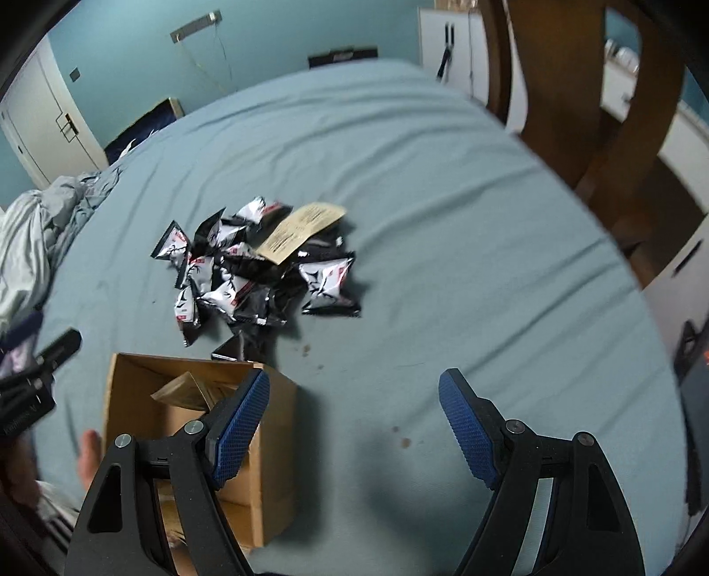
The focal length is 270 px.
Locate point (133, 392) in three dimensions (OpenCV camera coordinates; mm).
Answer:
(-218, 91, 193)

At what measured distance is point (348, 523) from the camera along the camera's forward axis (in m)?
0.170

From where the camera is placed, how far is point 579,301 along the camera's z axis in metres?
0.224

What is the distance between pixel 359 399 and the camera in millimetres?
220

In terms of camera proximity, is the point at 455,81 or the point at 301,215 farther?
the point at 455,81

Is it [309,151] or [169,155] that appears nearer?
[309,151]

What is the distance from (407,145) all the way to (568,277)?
30.1cm

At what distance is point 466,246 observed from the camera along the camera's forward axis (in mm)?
275

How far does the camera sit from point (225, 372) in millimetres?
190

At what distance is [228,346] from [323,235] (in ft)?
0.473

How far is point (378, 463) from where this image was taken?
193mm

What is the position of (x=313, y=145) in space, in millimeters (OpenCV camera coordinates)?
(-69, -264, 408)

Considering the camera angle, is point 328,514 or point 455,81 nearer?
point 328,514

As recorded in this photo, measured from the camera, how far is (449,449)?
0.619ft

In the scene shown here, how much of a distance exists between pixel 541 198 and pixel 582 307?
0.172 metres

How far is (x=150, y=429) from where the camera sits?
0.667 feet

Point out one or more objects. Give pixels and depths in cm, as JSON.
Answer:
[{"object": "box", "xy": [275, 426], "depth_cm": 17.0}]

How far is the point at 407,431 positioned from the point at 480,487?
8.3 centimetres
